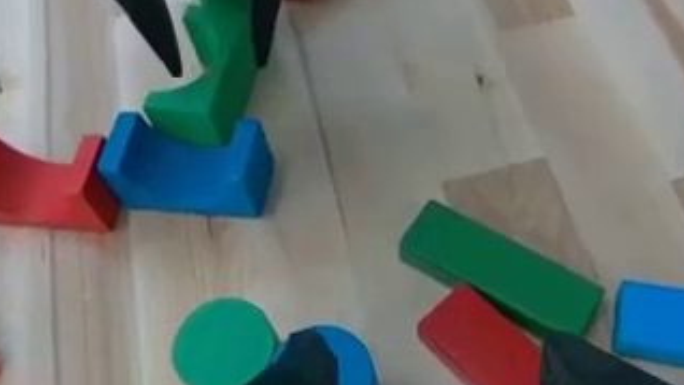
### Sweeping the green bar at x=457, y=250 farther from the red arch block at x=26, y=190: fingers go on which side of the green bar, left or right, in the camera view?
left

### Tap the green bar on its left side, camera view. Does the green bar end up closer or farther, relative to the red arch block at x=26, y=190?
farther

